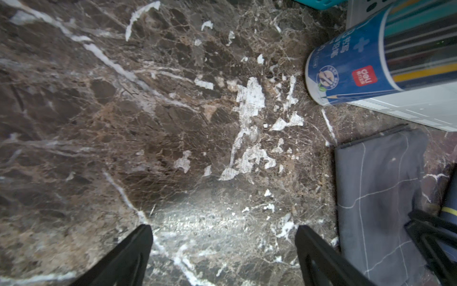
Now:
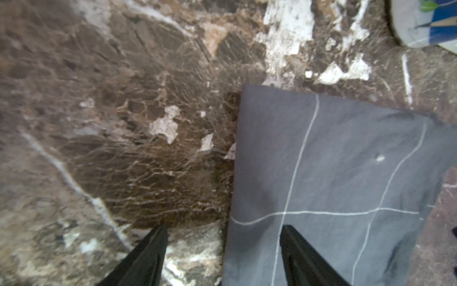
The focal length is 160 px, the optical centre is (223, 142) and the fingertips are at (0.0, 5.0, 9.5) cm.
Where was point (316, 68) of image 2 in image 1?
[269, 121]
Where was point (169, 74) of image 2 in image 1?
[185, 133]
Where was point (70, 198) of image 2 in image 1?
[125, 212]
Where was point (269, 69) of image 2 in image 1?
[242, 125]
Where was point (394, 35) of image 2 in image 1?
[313, 99]
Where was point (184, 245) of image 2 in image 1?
[194, 243]
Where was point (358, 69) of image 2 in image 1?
[295, 120]
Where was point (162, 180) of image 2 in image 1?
[180, 196]
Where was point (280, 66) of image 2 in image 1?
[248, 123]
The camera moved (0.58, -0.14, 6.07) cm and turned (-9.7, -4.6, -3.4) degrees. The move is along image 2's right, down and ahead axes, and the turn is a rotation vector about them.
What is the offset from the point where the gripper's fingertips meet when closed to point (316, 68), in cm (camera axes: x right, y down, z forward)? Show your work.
In image 1: (269, 121)
Lens distortion: small
With the camera's turn undone = (269, 121) rotated by (9.7, 4.6, 3.4) degrees = (287, 95)
Shift in x = 287 - 316 = -29 px
Pixels from centre = 287 - 223 = 64 px
Depth = (focal length · move right - pixels from centre · move ahead) / shift = (160 · 0.58 - 64 · 6.07) / (-29) = (92.8 - 388.48) / (-29) = -295.68 / (-29) = 10.2 cm
Right of the camera ≈ 5.9 cm
Down from the camera ≈ -4.5 cm
Offset = (right, down, depth) - fingertips = (5.9, -4.5, 10.2) - (0.0, 5.0, 9.5) = (5.9, -9.5, 0.7) cm
If I closed now, would that point be between the fingertips? no
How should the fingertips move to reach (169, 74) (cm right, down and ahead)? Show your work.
In image 1: (185, 133)
Lens distortion: small
With the camera's turn undone = (185, 133) rotated by (9.7, 4.6, 3.4) degrees = (199, 104)
Shift in x = 199 - 169 = 30 px
Pixels from centre = 199 - 223 = -24 px
Depth = (focal length · move right - pixels from centre · move ahead) / shift = (160 · 0.58 - (-24) · 6.07) / 30 = (92.8 - (-145.68)) / 30 = 238.48 / 30 = 7.9 cm
Right of the camera ≈ -2.7 cm
Down from the camera ≈ -3.2 cm
Offset = (right, down, depth) - fingertips = (-2.7, -3.2, 7.9) - (0.0, 5.0, 9.5) = (-2.7, -8.2, -1.6) cm
If I closed now, would that point be between the fingertips? no
